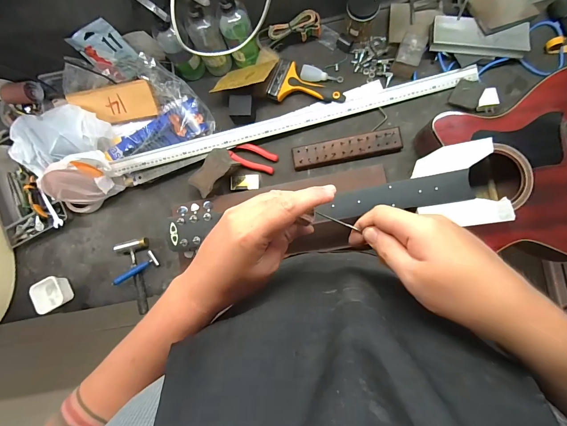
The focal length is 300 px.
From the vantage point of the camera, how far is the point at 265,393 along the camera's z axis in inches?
8.00

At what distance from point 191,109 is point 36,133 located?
352 millimetres

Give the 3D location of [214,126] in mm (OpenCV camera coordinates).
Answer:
(-172, -214, 737)

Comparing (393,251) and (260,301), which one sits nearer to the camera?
(393,251)

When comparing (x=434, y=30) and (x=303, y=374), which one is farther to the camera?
(x=434, y=30)

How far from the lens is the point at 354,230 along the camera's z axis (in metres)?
0.31

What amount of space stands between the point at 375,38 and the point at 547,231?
0.55 m

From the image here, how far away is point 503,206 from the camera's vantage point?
1.819 ft

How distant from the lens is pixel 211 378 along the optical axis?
0.721 feet

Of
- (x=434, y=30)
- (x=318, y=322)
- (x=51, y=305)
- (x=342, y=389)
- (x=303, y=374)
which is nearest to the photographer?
(x=342, y=389)

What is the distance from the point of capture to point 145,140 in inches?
27.96

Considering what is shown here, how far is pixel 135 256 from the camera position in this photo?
0.73m

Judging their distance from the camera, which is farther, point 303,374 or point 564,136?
point 564,136

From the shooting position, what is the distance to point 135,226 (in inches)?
29.70

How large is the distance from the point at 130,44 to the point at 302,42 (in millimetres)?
402

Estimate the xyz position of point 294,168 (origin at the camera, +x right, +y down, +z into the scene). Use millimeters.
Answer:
(27, -106, 706)

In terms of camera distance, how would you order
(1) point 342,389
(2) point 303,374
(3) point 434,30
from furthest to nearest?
1. (3) point 434,30
2. (2) point 303,374
3. (1) point 342,389

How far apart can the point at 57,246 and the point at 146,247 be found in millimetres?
250

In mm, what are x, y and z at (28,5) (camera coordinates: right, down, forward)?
(-478, -389, 556)

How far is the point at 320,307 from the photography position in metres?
0.29

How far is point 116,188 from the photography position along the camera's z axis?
0.71 meters

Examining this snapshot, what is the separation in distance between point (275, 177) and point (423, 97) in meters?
0.41

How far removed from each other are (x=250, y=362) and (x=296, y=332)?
1.99 inches
